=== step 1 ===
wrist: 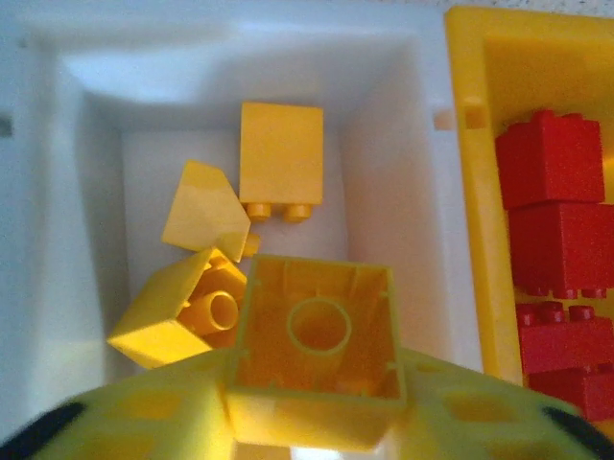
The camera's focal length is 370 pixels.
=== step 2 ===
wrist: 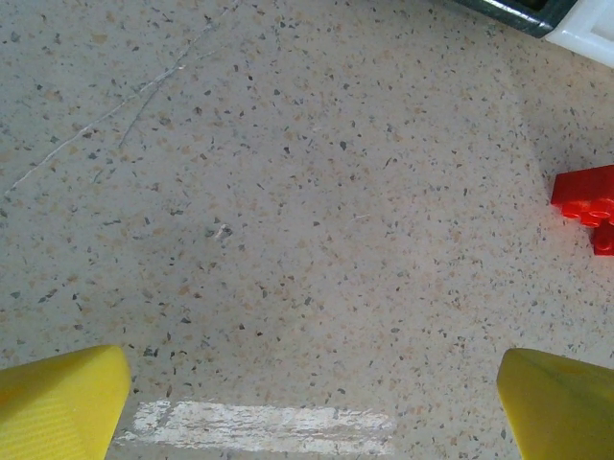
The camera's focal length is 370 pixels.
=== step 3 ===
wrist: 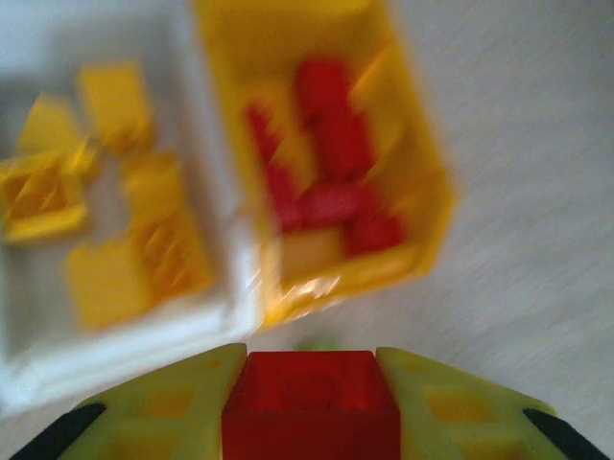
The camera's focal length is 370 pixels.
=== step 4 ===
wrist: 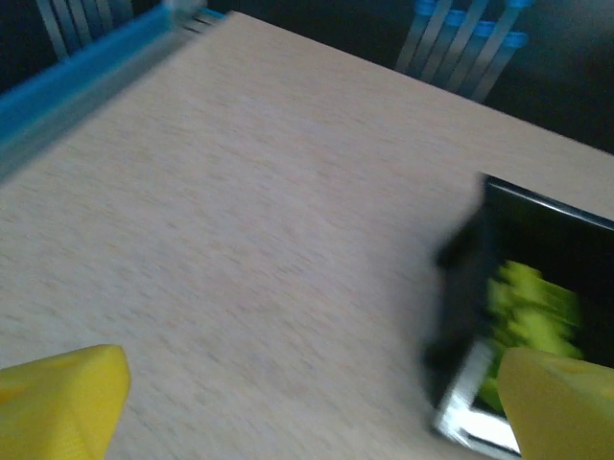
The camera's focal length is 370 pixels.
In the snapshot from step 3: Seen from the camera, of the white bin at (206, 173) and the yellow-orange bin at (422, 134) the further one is the yellow-orange bin.
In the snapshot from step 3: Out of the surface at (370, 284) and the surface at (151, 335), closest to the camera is the surface at (151, 335).
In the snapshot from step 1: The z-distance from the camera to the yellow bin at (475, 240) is 10 centimetres.
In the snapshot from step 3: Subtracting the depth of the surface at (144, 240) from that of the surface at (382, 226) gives 4 centimetres.
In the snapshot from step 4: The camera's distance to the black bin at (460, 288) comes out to 26 centimetres.
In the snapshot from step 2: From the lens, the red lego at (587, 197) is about 20 centimetres away.
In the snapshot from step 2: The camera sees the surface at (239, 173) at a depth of 16 centimetres.
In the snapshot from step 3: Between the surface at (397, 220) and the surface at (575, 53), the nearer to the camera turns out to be the surface at (397, 220).
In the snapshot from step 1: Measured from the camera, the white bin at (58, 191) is 10 centimetres away.
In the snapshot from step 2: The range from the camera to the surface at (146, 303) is 15 centimetres.
